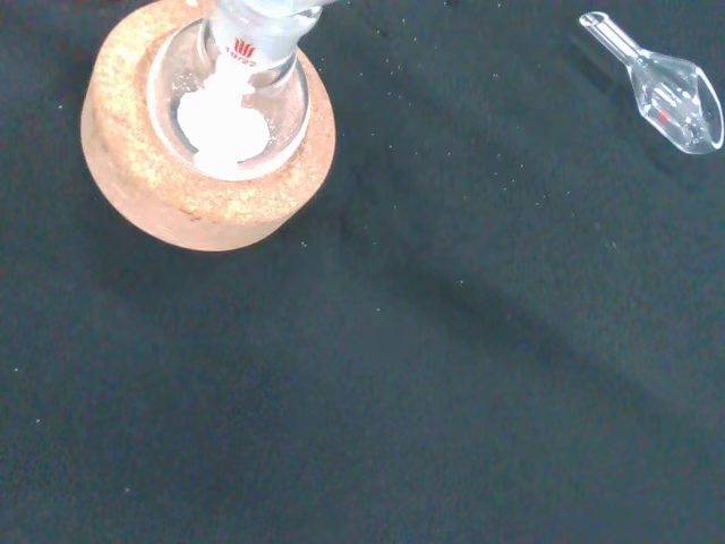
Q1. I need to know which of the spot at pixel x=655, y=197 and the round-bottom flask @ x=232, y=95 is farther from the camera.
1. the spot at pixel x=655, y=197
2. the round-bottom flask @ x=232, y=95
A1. 1. the spot at pixel x=655, y=197

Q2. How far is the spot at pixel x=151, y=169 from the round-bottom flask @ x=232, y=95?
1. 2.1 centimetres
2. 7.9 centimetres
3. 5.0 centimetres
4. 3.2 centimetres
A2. 4. 3.2 centimetres

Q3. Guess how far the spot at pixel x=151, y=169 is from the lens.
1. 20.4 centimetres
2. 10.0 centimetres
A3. 1. 20.4 centimetres

